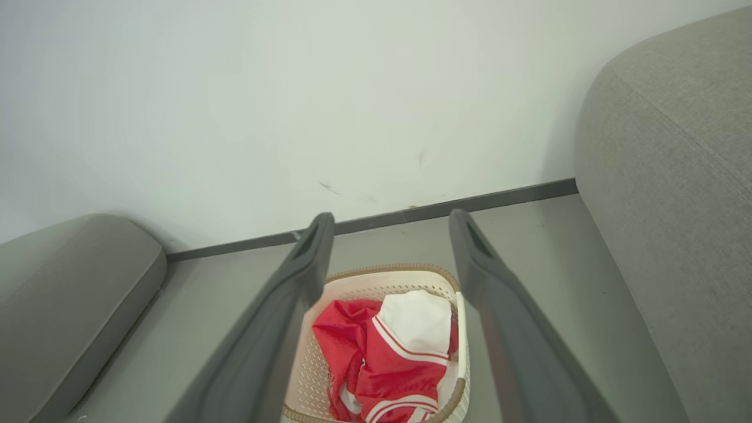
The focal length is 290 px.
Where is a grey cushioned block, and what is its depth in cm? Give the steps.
Position in the image: (84, 268)
Opposite edges: (83, 217), (83, 395)
Size in the image = 395 - 217 = 178 px
Actual size ≈ 51.7 cm
Depth = focal length * actual size / size in the image = 290 * 51.7 / 178 = 84.2 cm
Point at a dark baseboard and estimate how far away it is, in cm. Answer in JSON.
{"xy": [557, 188], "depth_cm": 63.7}
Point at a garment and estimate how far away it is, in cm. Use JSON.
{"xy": [388, 341], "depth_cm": 46.7}
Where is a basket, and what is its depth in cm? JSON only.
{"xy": [372, 282], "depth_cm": 53.9}
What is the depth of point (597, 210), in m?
0.430
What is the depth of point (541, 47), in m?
0.445
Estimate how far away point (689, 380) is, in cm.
24.6
